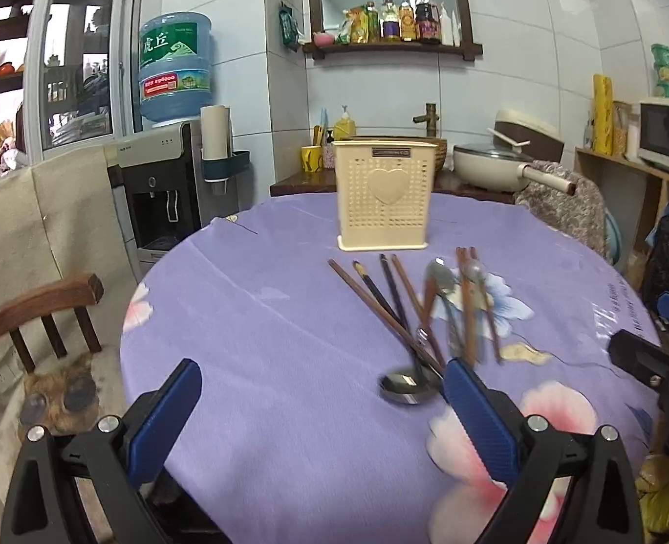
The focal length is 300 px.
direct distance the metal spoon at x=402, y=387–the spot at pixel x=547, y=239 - 0.413 metres
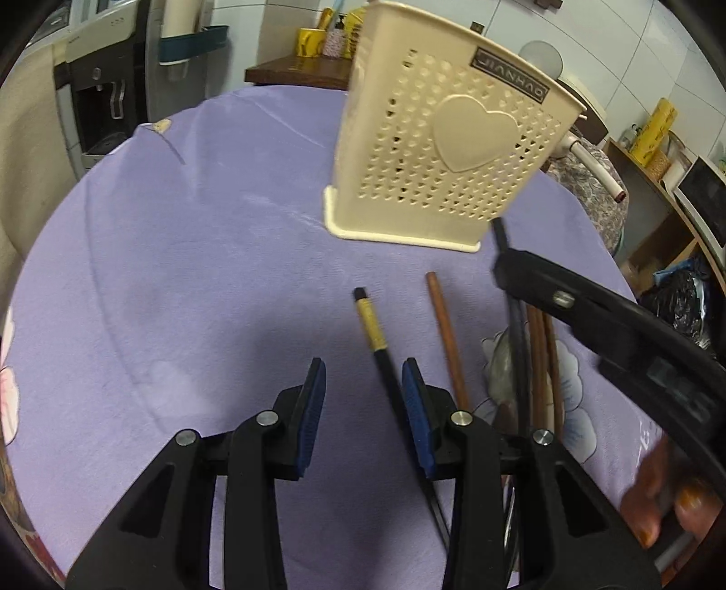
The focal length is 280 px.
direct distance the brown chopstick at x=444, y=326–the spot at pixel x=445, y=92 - 0.135 metres
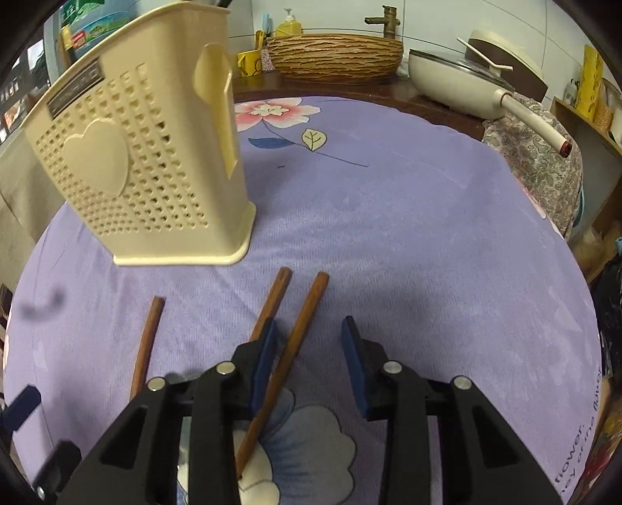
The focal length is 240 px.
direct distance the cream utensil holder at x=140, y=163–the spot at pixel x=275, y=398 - 0.135 metres
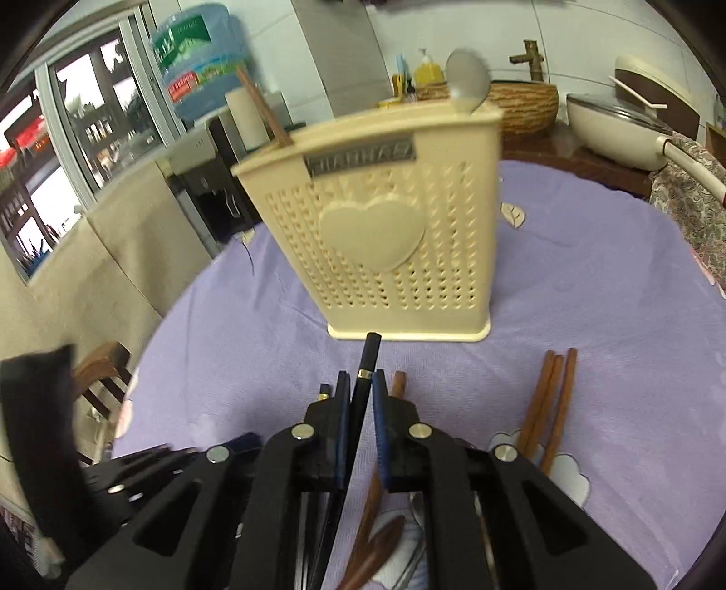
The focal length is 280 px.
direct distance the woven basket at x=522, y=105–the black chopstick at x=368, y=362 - 0.609 metres
